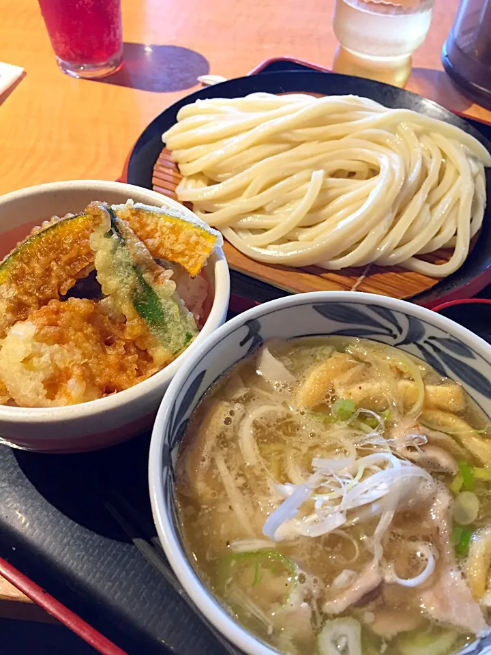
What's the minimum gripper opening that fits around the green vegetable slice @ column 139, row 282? 2.7 cm.
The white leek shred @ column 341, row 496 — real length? 6.9 cm.
